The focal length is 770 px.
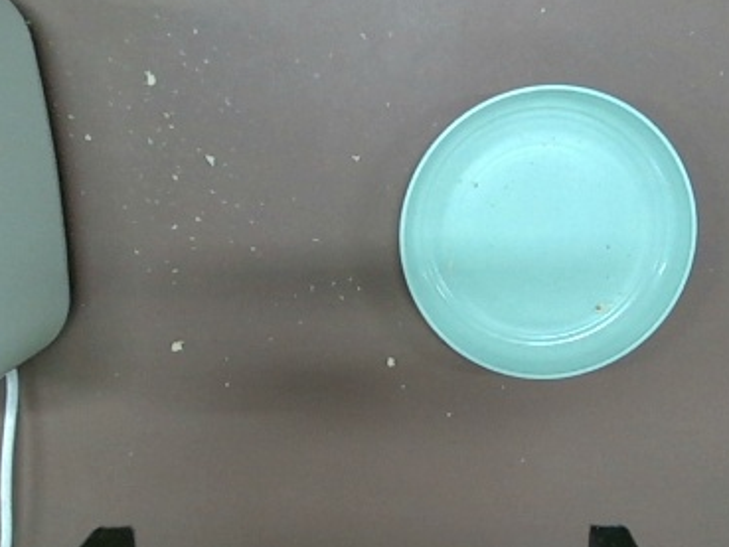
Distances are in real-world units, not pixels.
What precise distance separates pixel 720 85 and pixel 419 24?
0.678ft

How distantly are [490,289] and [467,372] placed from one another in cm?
6.5

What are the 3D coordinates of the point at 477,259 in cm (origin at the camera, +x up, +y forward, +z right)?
(1.0, 52.4, 7.8)

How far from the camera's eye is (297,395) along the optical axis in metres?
0.56

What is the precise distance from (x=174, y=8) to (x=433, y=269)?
0.794 feet

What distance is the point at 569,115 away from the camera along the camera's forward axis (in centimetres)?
49.6

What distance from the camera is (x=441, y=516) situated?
1.886 ft

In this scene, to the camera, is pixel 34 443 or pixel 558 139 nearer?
pixel 558 139

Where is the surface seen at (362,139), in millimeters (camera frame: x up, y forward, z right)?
(91, 516, -1)

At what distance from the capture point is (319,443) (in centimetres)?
56.5

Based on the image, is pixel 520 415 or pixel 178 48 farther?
pixel 520 415

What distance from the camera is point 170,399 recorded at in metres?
0.56

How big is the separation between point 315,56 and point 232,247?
0.14 m

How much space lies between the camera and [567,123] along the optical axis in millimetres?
499

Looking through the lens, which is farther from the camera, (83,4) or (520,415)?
(520,415)

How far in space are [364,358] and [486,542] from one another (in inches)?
6.78

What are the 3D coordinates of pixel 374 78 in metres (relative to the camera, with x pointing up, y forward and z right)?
(0.130, 0.507, 0.007)

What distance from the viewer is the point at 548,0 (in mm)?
491

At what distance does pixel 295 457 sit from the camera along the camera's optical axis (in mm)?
569

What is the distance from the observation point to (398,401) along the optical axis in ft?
1.82

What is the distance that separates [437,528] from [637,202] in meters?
0.28
